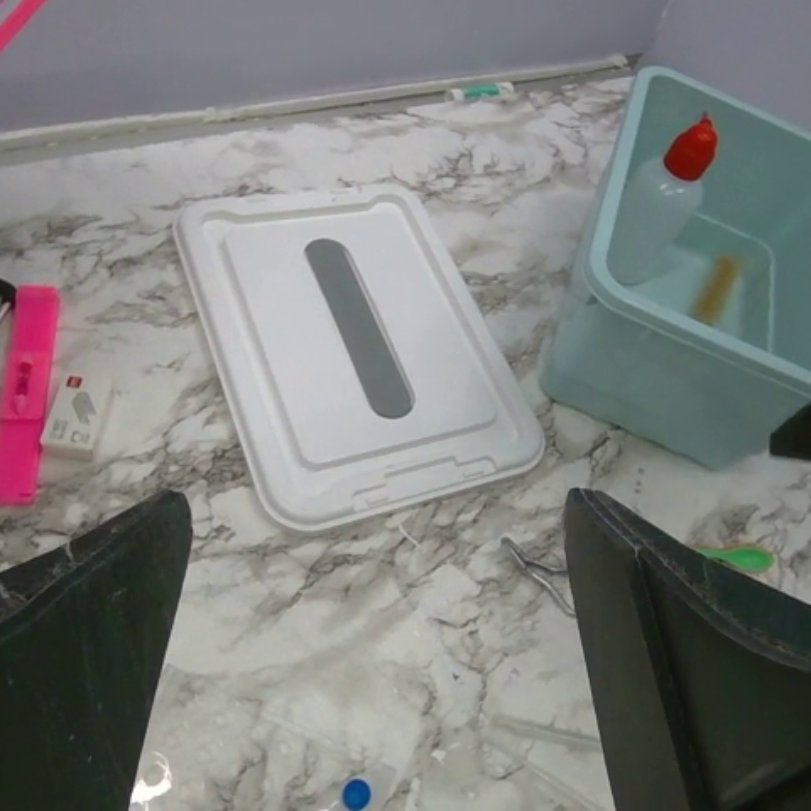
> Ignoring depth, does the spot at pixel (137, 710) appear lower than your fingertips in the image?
Yes
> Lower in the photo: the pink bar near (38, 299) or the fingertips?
The fingertips
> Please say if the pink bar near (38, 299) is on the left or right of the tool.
Left
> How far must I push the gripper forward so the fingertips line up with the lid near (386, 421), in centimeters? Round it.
24 centimeters
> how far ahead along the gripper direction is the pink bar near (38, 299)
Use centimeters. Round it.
30 centimeters
